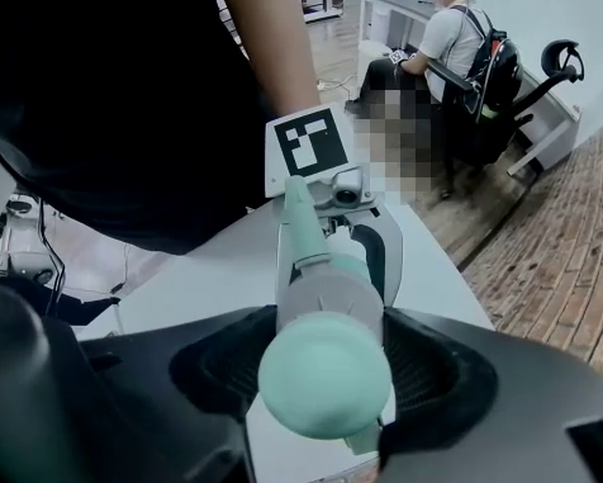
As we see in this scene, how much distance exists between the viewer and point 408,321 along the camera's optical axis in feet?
0.22

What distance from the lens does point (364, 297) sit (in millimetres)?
91

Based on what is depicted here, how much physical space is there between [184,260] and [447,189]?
4.767 ft

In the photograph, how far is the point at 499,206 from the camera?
93.8 centimetres

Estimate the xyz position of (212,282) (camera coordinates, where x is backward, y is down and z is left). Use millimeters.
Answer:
(-398, 88, 190)

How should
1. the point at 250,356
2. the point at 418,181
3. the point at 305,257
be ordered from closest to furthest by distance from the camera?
the point at 250,356, the point at 305,257, the point at 418,181

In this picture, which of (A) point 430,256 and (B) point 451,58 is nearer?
(A) point 430,256

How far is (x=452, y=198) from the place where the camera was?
1.03 meters

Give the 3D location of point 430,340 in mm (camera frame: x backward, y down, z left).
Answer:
(-52, 34, -41)

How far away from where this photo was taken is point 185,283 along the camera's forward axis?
40.8cm

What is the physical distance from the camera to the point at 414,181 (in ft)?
3.62

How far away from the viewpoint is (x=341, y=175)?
5.44 inches

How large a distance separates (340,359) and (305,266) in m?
0.05

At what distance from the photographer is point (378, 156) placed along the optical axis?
46.83 inches

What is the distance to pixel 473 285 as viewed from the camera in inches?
25.02

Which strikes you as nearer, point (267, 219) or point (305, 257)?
point (305, 257)

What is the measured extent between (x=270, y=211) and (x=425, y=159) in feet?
4.25

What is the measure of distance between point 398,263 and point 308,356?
0.14 meters

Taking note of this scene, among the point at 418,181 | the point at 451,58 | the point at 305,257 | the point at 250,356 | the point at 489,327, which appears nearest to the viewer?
the point at 250,356

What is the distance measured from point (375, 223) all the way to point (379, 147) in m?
1.32

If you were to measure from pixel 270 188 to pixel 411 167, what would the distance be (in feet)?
4.38

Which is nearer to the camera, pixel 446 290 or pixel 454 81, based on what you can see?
pixel 446 290

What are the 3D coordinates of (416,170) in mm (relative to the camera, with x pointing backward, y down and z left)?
(-1118, -485, -793)
